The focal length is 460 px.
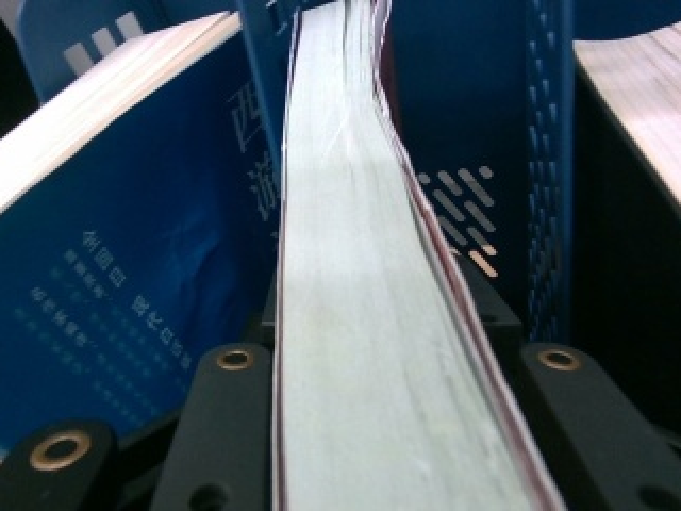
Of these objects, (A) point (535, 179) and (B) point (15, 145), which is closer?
(B) point (15, 145)

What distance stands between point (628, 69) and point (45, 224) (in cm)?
16.2

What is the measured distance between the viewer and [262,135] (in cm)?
18.9

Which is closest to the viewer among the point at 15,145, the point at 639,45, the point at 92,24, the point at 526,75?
the point at 15,145

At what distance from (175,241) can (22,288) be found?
5.2 centimetres

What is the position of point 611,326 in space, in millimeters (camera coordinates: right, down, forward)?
(73, 19, 126)

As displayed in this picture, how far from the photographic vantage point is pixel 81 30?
0.175 metres

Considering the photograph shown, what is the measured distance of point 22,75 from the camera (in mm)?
1271

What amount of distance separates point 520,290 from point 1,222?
273 millimetres

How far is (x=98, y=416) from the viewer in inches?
4.37

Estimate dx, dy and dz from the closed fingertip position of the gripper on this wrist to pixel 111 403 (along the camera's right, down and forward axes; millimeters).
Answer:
(-64, 31, 2)

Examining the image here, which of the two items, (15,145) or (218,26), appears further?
(218,26)

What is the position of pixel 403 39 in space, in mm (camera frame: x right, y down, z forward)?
(28, -97, 208)

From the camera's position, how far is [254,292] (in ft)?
0.621

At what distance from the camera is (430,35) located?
8.04 inches

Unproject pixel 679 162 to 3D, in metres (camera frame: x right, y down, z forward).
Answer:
(0.073, -0.020, 0.101)

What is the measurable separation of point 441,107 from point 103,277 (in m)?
0.174

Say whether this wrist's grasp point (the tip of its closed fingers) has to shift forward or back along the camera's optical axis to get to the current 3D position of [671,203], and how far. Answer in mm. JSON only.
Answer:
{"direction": "back", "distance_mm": 21}

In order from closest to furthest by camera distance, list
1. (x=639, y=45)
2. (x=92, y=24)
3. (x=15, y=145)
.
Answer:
1. (x=15, y=145)
2. (x=639, y=45)
3. (x=92, y=24)

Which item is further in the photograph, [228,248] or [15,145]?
[228,248]

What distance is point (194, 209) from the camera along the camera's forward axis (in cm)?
15.1

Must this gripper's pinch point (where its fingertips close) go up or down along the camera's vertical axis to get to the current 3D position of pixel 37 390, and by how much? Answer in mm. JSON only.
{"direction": "down", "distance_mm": 22}

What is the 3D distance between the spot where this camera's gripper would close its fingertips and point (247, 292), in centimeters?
8.4

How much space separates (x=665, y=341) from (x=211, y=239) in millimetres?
132

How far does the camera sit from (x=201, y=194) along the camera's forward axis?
6.06 inches

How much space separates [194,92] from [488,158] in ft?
0.509

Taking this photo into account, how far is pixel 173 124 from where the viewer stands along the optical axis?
135 millimetres
